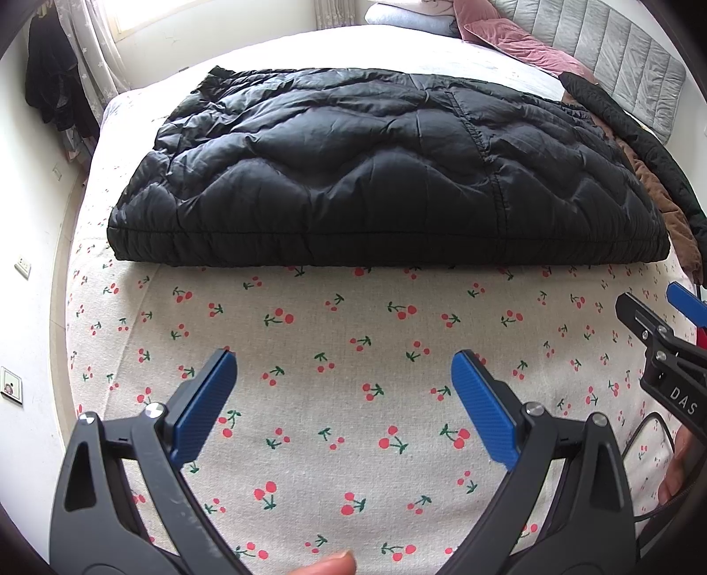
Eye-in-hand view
Looking at this photo, what's the depth of the cherry-print bedsheet at (344, 336)? Reply in plain English. I'd say 16.0 cm.
What's the difference between how far the surface at (288, 74) is and how far the surface at (302, 433) is from the camera? Reply in plain English. It's 10.4 cm farther away.
What's the distance from my viewpoint to the surface at (443, 428)? Reply in plain English. Its depth is about 12.9 cm.
Give me the range from the camera to the surface at (311, 125). Reply in plain English. The surface at (311, 125) sits about 16.1 cm away.
The surface at (541, 303) — depth? Reply in plain English. Maybe 16.7 cm.
Give me the depth of the surface at (447, 256). Reply in plain English. Roughly 16.4 cm.
